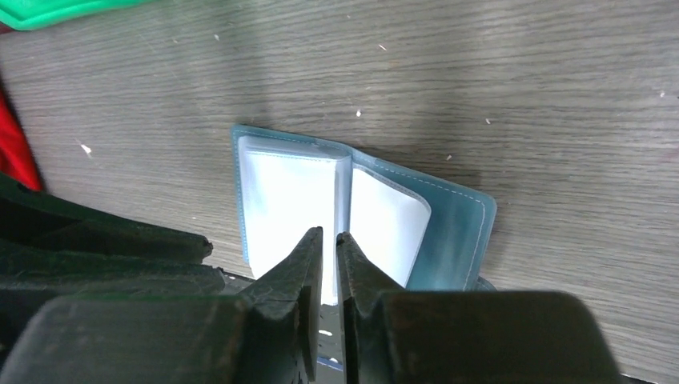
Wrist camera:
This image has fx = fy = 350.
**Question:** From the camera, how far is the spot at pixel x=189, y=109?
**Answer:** From where the picture was taken, the spot at pixel x=189, y=109 is about 22.8 cm away.

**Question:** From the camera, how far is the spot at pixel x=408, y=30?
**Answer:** From where the picture was taken, the spot at pixel x=408, y=30 is about 14.8 cm away.

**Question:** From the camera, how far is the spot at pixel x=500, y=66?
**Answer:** From where the picture was taken, the spot at pixel x=500, y=66 is about 13.9 cm away.

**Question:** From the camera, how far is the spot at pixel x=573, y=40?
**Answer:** From where the picture was taken, the spot at pixel x=573, y=40 is about 12.5 cm away.

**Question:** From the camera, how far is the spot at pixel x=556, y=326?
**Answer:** From where the picture was taken, the spot at pixel x=556, y=326 is about 3.2 cm away.

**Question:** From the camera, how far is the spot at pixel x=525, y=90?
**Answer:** From where the picture was taken, the spot at pixel x=525, y=90 is about 13.8 cm away.

